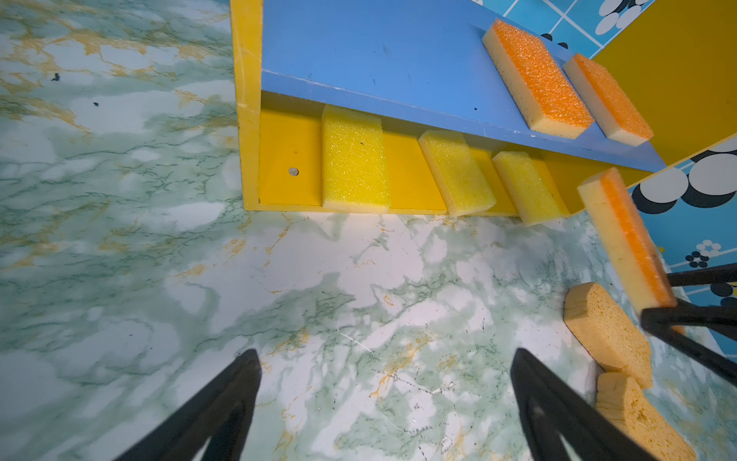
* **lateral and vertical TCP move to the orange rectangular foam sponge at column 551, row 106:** Right: 14.2 cm, then up: 6.7 cm
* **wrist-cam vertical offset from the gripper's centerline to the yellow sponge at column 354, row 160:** Up: 1.3 cm
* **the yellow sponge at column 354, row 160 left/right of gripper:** Left
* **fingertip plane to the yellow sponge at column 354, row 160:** 20.9 cm
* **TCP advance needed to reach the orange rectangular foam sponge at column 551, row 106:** 16.8 cm
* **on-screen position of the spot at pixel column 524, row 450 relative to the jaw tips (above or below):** Below
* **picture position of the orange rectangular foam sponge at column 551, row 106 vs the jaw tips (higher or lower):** Higher
